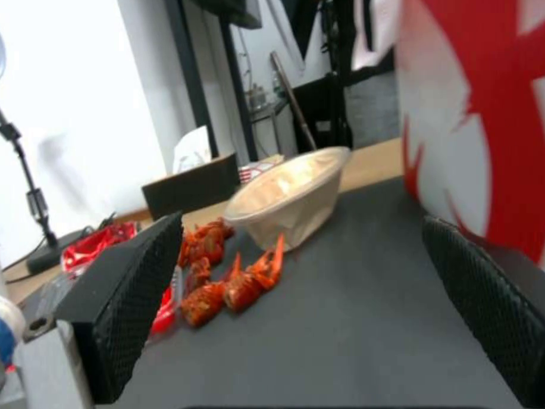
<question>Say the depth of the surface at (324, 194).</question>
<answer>Roughly 38.8 centimeters</answer>
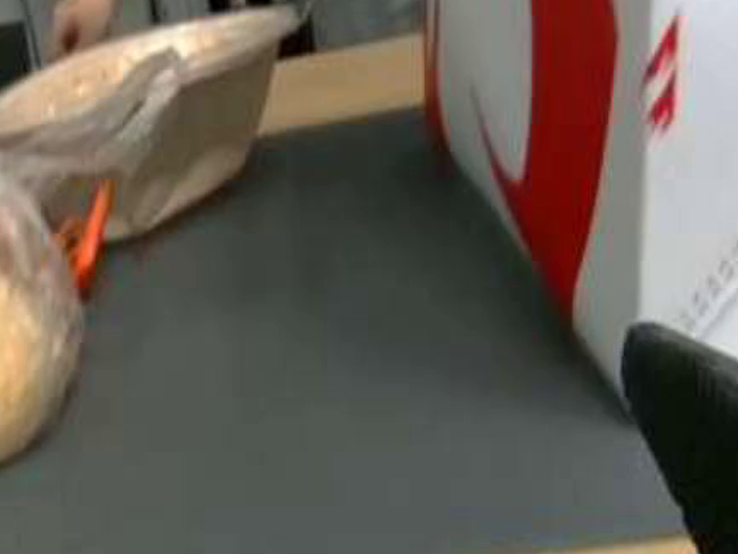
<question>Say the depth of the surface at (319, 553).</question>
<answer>Roughly 22.9 centimeters</answer>
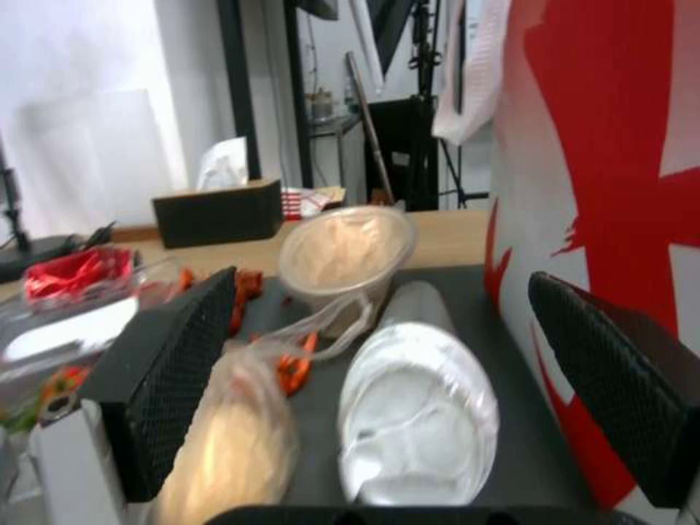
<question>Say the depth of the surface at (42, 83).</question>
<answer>Roughly 74.2 centimeters</answer>
